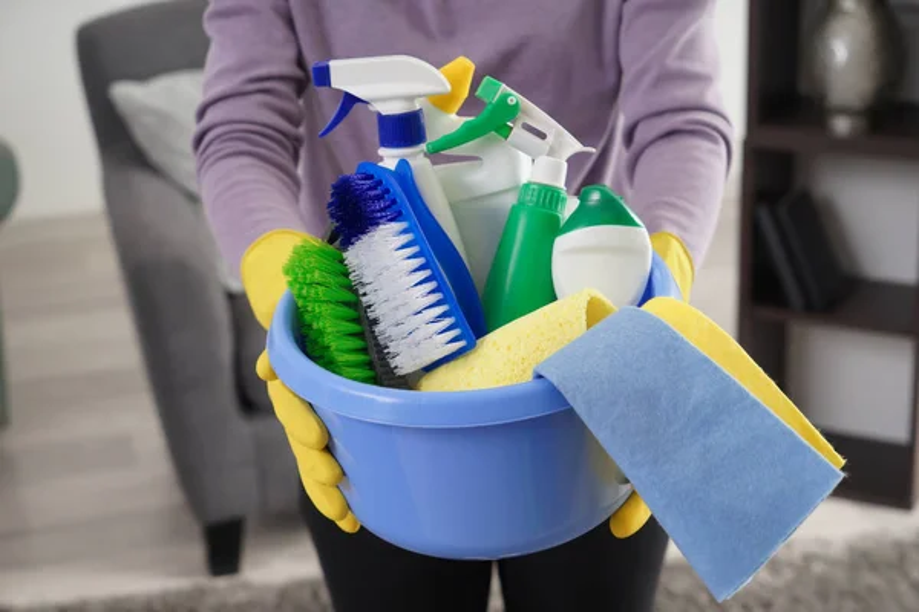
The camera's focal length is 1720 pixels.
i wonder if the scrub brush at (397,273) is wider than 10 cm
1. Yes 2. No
2. No
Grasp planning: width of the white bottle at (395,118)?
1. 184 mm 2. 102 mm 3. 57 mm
2. 102 mm
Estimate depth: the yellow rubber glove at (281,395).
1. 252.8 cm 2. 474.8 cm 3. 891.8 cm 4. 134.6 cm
4. 134.6 cm
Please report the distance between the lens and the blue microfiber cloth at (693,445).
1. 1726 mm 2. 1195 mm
2. 1195 mm
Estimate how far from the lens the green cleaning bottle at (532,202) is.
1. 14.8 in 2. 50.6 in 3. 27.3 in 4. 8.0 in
2. 50.6 in
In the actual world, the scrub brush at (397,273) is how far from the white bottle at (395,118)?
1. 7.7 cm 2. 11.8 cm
2. 11.8 cm
